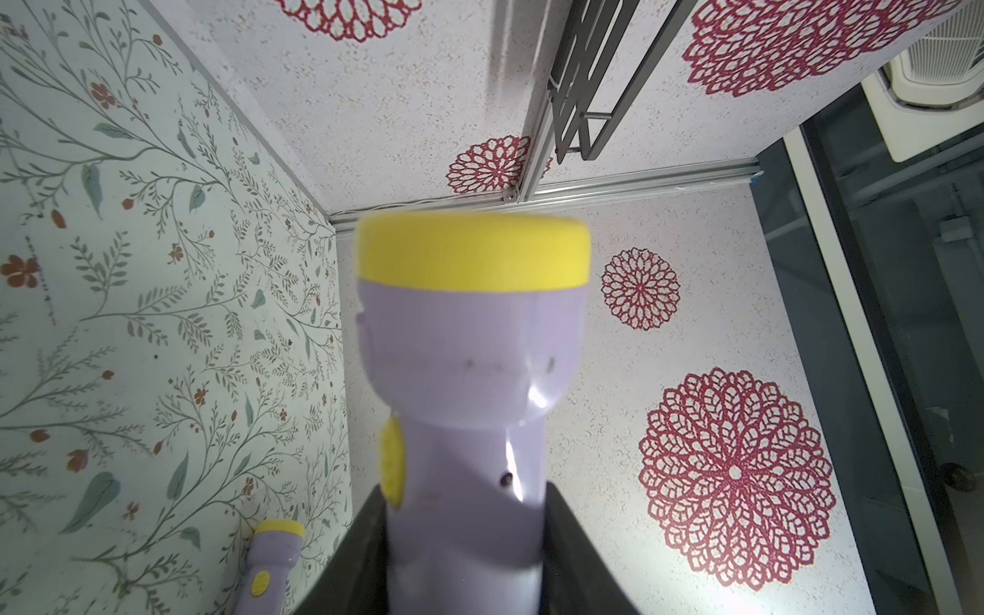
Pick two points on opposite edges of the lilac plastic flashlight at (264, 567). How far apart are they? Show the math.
Physical size ≈ 3.7 cm
Endpoints: (247, 563), (288, 574)
Size in pixels = √((288 - 247)² + (574 - 563)²) = 42 px
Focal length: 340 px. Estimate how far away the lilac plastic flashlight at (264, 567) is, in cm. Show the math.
Distance = focal length × physical size / size in pixels = 340 × 3.7 / 42 = 30.0 cm
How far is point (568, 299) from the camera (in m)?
0.07
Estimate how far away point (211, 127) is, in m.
0.34
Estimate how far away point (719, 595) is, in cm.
66.8
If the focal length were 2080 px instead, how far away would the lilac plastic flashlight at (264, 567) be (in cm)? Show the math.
Distance = focal length × physical size / size in pixels = 2080 × 3.7 / 42 = 183.2 cm
